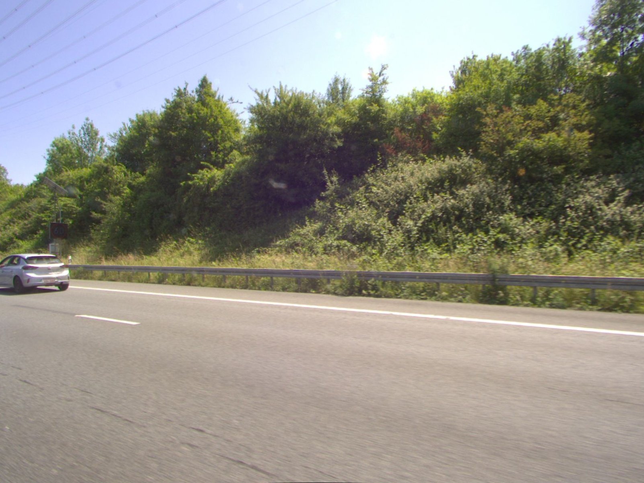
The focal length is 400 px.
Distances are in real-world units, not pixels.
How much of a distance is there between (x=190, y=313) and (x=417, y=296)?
6.71 meters

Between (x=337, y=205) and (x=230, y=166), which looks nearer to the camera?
(x=337, y=205)

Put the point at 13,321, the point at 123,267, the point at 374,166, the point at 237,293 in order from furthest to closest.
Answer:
the point at 374,166
the point at 123,267
the point at 237,293
the point at 13,321

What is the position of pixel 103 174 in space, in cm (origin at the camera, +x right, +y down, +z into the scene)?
(-1825, -535, 3272)

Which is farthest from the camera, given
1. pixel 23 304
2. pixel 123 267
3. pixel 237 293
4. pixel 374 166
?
pixel 374 166

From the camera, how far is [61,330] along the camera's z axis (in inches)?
292

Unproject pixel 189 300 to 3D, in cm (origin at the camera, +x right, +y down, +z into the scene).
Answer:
(-402, 173, 1189)

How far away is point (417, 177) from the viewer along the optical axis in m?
19.3

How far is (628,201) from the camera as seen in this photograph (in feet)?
46.6

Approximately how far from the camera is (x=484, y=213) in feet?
52.0

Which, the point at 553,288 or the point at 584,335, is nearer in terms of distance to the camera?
the point at 584,335

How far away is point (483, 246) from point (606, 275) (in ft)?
14.0

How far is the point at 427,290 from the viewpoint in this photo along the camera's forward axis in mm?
12537

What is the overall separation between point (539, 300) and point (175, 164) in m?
26.6

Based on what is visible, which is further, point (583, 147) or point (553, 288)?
point (583, 147)

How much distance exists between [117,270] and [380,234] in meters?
14.9

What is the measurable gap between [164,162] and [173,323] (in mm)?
24305

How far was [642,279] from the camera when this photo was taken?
1070 centimetres

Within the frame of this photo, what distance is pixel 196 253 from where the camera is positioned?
2235 centimetres

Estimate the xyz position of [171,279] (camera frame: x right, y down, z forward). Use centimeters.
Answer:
(-733, 177, 1903)

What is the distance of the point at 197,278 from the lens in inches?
729

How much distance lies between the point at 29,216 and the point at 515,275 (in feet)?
136

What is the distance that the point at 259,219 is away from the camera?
24496 millimetres
